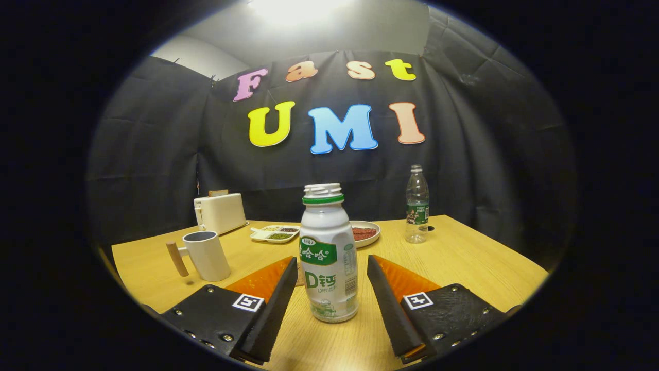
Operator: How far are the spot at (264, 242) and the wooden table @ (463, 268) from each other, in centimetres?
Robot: 61.6 centimeters
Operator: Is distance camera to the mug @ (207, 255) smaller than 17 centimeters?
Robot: Nope
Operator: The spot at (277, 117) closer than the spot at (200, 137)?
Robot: Yep
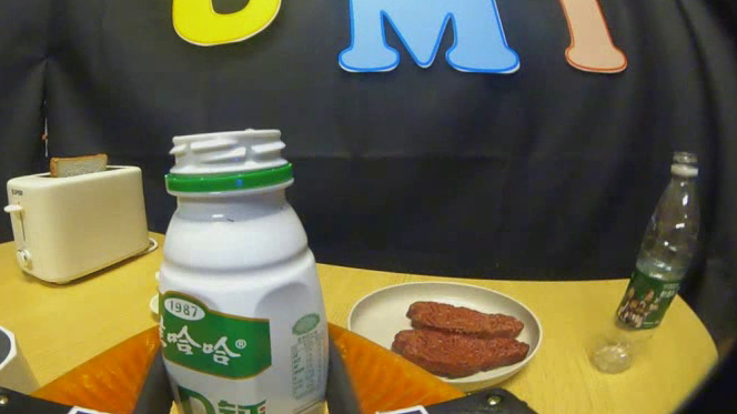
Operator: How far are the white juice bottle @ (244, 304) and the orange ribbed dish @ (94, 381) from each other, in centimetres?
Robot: 5.7 centimeters
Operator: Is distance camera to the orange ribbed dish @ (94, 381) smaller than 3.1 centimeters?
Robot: Nope
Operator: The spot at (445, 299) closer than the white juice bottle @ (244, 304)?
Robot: Nope
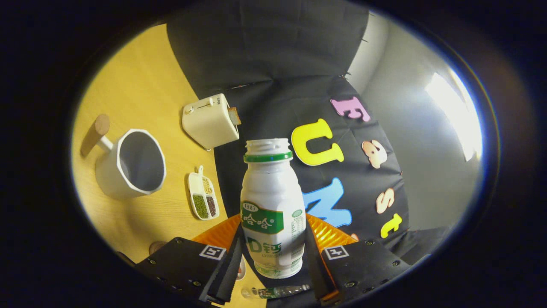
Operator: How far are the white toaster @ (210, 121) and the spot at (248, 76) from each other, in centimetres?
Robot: 79.3 centimeters
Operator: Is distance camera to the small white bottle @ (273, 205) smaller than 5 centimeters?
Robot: Nope
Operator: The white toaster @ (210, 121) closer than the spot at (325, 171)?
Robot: Yep
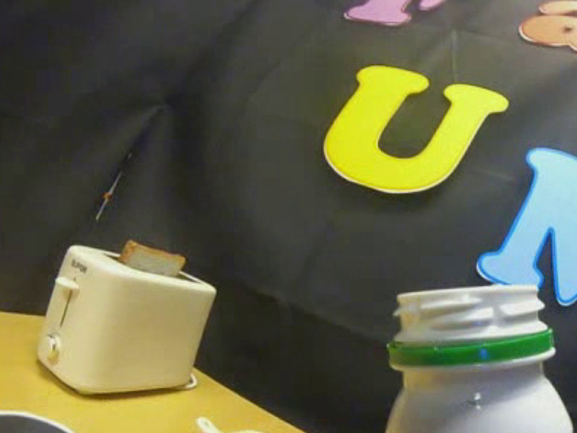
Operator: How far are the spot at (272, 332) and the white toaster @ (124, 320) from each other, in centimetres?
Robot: 33.2 centimeters
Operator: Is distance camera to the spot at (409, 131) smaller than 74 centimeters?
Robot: Nope
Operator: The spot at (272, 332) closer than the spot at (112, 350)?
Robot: Nope
